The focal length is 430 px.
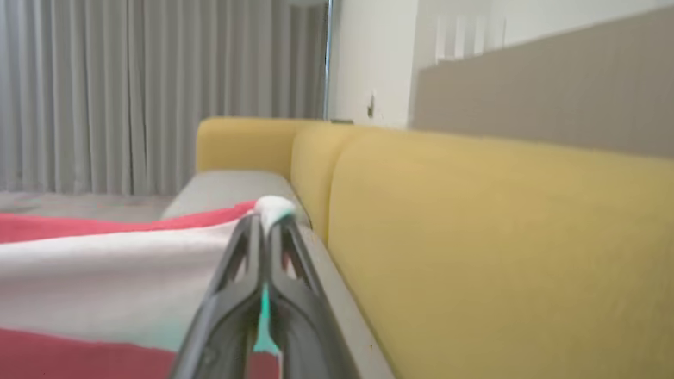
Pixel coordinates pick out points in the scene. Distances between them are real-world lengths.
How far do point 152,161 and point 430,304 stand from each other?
308.9 cm

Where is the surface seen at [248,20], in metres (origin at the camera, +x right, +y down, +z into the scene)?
(-0.681, -1.313, 3.229)

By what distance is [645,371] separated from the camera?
34.4cm

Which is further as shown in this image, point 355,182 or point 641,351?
point 355,182

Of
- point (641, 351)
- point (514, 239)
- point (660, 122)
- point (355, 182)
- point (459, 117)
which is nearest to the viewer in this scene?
point (641, 351)

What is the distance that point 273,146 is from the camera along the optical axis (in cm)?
253.8

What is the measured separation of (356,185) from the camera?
1103mm

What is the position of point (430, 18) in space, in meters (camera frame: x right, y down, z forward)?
(0.323, -0.605, 1.579)

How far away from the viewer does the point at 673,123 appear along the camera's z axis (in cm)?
66.1

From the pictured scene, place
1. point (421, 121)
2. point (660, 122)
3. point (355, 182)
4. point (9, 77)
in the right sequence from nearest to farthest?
point (660, 122)
point (355, 182)
point (421, 121)
point (9, 77)

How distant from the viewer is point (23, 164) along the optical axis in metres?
3.022

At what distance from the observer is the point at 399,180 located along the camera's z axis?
2.687 feet

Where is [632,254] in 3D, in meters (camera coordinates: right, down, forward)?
(0.226, 0.051, 0.365)

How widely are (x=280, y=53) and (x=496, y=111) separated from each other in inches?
98.97

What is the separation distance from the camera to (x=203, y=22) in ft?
10.378

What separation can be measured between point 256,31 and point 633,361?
331.7 cm

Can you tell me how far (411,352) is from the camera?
667 mm

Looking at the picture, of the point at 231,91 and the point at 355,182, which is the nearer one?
the point at 355,182

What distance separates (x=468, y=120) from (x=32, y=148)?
10.801 feet

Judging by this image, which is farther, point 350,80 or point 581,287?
point 350,80

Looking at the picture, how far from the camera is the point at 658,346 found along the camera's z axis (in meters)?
0.343

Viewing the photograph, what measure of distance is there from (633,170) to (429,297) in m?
0.293

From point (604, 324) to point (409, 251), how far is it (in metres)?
0.365
